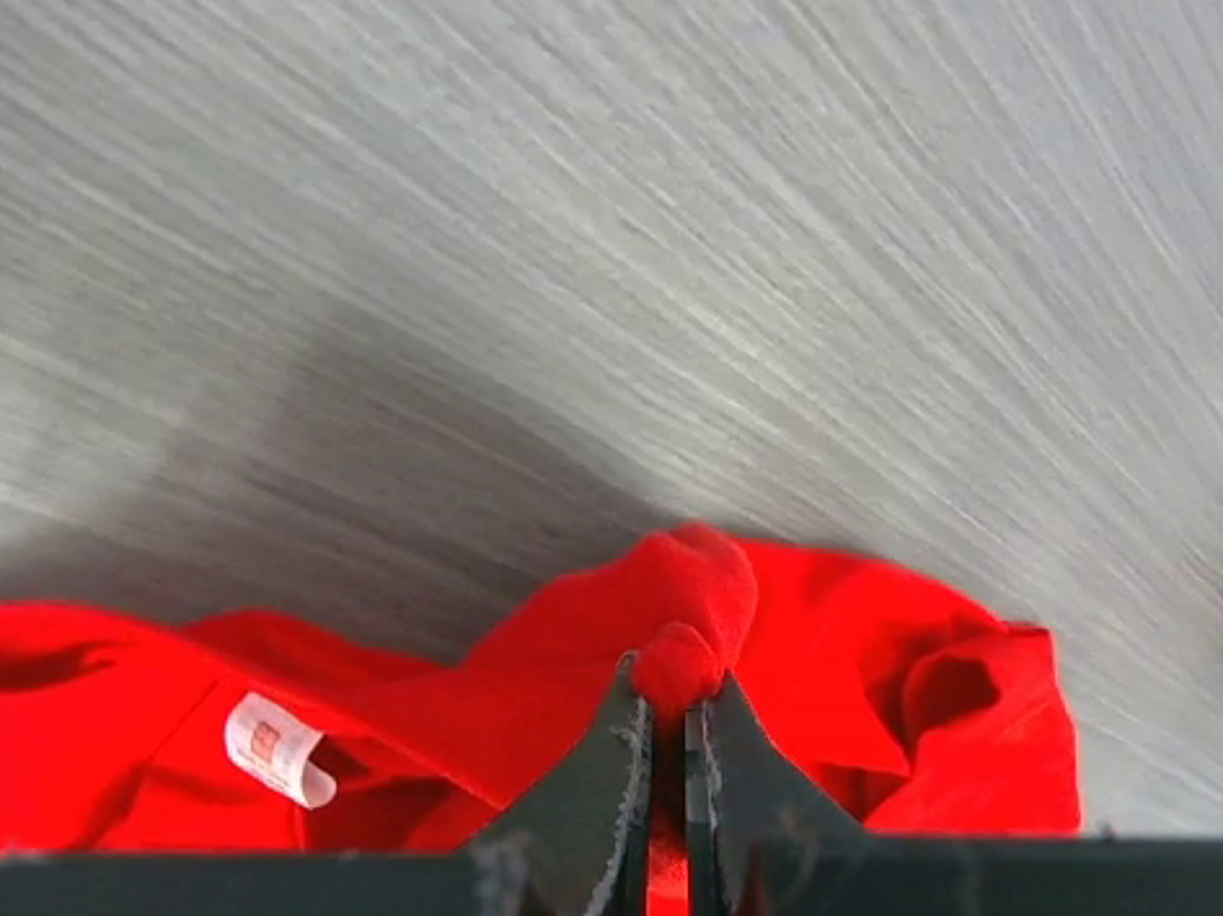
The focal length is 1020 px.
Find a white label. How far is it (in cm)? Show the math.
Pixel: (275, 746)
Edges: (229, 719), (335, 783)
Size in pixels = sqrt((335 - 229)^2 + (783 - 719)^2) = 124 px
Physical size: about 2.9 cm
Distance from the camera = focal length * physical size / size in pixels = 1020 * 2.9 / 124 = 23.9 cm
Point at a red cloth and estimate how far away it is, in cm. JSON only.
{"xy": [681, 663], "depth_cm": 13.1}
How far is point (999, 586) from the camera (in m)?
0.469
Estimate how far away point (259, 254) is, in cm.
23.2
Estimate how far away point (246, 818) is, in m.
0.250
